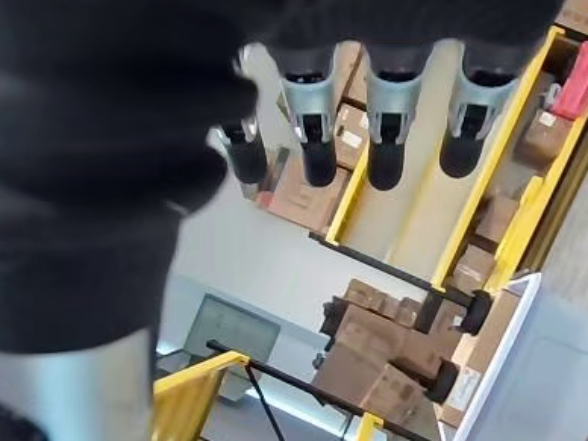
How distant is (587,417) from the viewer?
3.392 ft

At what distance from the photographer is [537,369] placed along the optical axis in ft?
3.485

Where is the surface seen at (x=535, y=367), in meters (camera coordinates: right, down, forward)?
(0.574, 0.345, 1.064)

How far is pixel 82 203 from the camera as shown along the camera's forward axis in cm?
6.8

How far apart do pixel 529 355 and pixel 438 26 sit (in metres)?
1.177

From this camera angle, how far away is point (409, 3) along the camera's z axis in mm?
87

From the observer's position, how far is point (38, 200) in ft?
0.212

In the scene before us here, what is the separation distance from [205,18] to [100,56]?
0.014m

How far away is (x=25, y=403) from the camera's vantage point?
0.281 ft

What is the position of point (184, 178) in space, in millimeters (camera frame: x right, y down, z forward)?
(-17, -6, 78)

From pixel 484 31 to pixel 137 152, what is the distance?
2.68 inches

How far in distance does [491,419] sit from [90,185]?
120.9cm

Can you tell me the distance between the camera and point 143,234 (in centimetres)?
7.8

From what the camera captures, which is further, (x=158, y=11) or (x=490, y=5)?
(x=490, y=5)

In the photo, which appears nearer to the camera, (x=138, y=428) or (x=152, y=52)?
(x=152, y=52)

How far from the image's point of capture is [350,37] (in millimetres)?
99

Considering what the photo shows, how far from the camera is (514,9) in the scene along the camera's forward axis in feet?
0.296

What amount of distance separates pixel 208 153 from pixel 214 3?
2.2 cm

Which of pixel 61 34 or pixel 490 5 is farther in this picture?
pixel 490 5

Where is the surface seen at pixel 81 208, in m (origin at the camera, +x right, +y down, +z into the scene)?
(-0.029, -0.001, 0.068)
